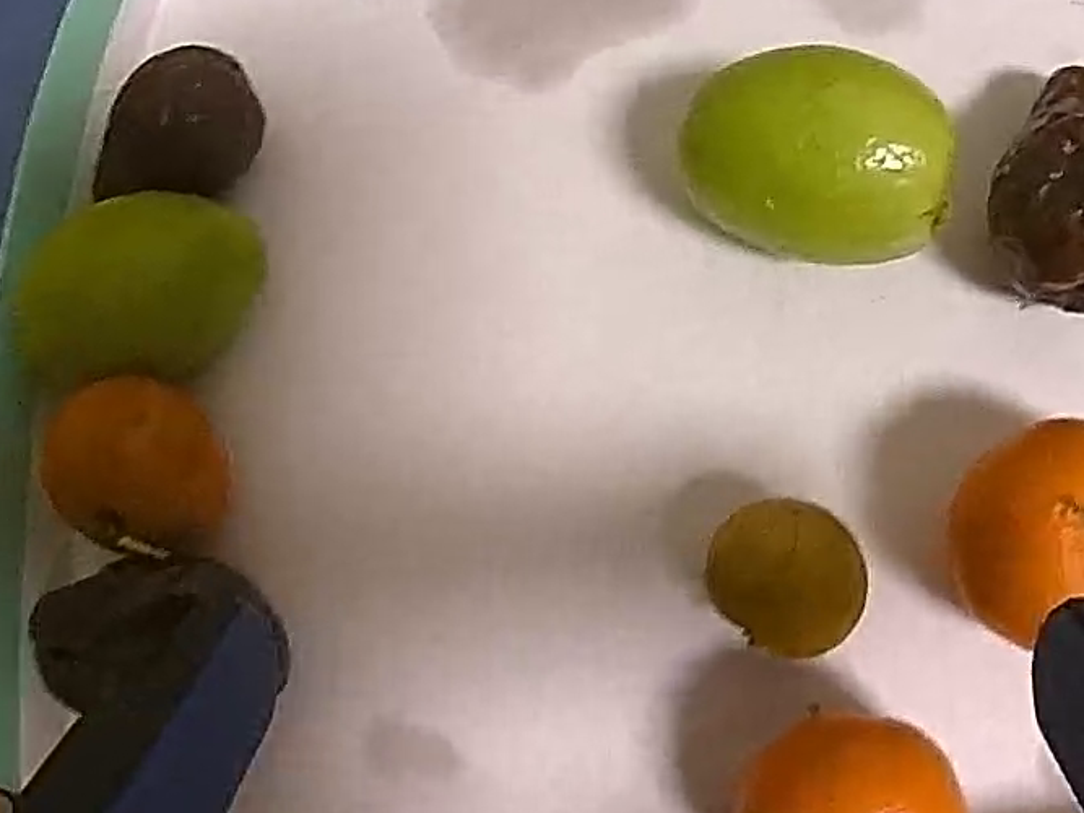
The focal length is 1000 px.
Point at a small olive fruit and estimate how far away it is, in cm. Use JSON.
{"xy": [787, 578], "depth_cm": 15.0}
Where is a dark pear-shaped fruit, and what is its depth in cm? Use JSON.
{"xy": [1078, 194], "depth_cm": 16.0}
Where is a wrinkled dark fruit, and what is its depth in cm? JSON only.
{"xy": [114, 630], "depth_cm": 14.7}
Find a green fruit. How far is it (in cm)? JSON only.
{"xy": [140, 286], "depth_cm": 16.9}
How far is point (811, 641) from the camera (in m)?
0.150
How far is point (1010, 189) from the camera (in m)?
0.169
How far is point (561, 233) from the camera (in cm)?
19.8
